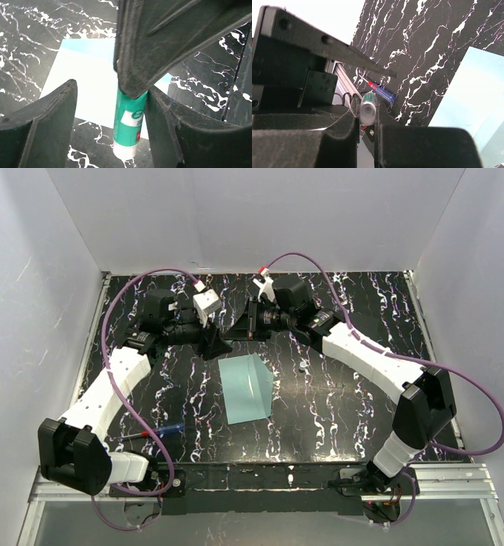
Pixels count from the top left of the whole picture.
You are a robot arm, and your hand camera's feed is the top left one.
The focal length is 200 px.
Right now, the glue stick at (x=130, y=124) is 3.7 centimeters from the gripper tips.
